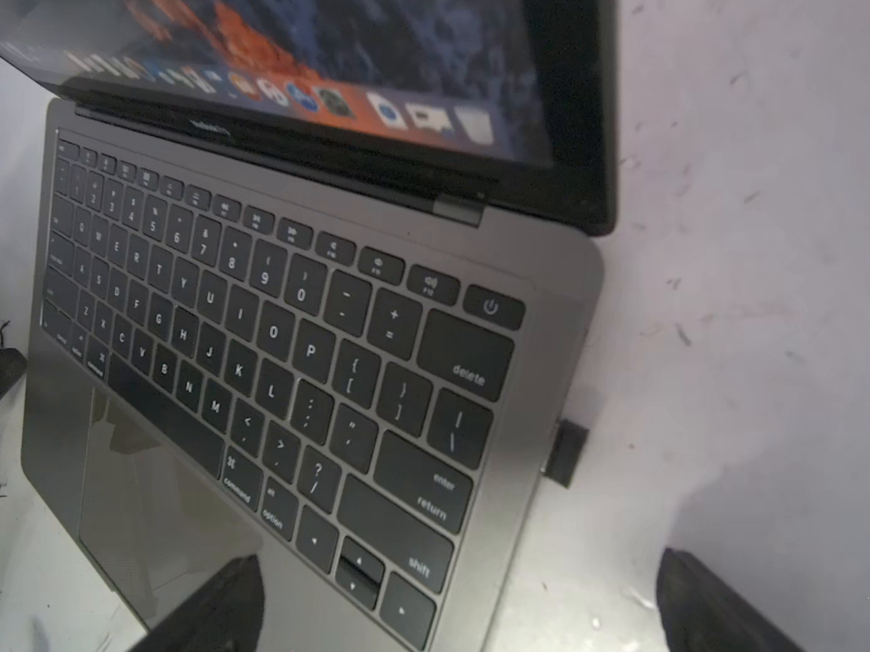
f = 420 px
**As the wrist camera sees it, which direction, left or right, takes the gripper away from contact with the laptop?**
right

**A person stands in front of the camera, facing it. Which of their hands, left or right, is nearer to the keyboard at (x=271, y=339)?**
right

